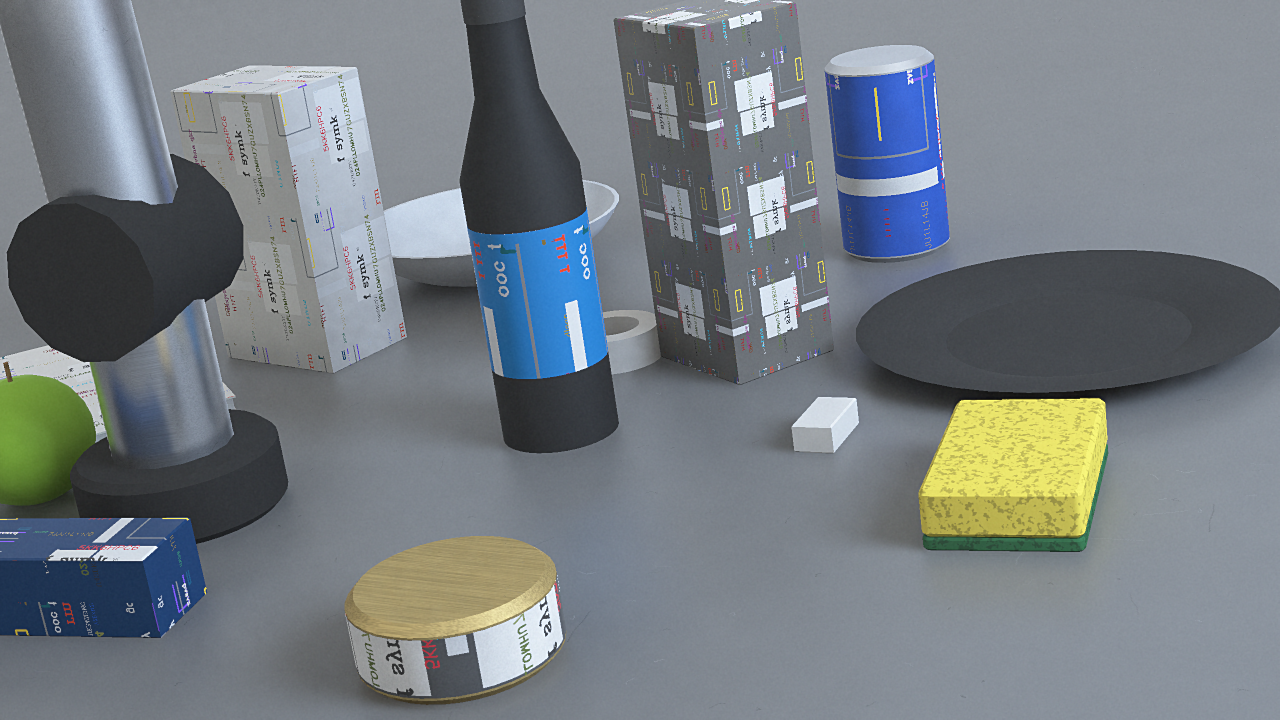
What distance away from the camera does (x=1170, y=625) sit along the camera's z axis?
2.440ft

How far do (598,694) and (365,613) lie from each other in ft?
0.314

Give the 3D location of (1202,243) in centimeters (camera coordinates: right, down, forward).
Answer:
(33.0, -6.8, 116.5)

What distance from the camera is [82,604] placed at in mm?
857

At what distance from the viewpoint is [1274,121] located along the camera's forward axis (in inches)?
55.11

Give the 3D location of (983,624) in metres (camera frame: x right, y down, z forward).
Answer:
(0.132, 0.102, 0.764)

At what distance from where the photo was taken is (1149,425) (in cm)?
92.3

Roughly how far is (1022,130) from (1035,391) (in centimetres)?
56.9

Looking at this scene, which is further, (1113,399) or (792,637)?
(1113,399)

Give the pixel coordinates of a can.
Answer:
(888,153)

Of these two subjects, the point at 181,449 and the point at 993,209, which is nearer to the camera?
the point at 181,449

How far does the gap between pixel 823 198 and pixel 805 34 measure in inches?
23.99

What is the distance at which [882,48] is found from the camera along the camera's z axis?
121.7 cm

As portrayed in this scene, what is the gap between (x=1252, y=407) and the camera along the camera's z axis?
927 mm

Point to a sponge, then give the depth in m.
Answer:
(1015,476), 0.823 m

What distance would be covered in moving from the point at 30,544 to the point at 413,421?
0.246 m

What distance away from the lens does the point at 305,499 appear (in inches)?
38.56

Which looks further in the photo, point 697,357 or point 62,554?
point 697,357

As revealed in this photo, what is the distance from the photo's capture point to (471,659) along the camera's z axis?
753 millimetres
